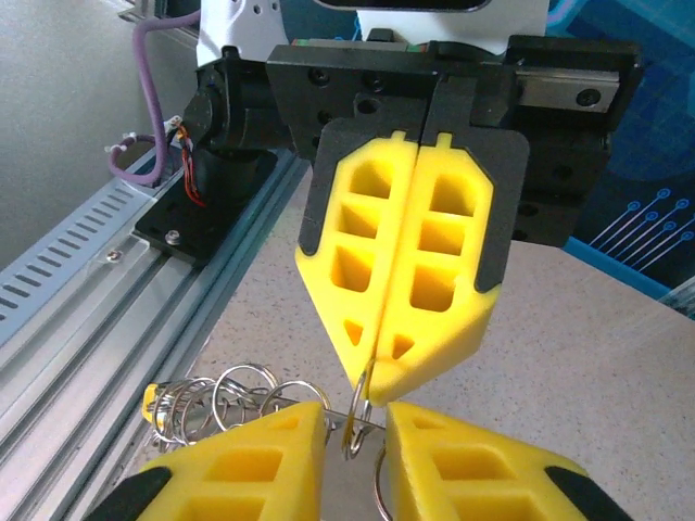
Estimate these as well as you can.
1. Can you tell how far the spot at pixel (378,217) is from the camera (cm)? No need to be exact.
11
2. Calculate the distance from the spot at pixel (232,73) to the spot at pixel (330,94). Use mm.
235
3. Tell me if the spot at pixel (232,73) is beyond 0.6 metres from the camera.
no
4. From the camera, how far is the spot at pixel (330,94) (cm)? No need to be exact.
13
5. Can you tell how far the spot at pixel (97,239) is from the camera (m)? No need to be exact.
0.36
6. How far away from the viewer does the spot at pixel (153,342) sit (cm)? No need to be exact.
32
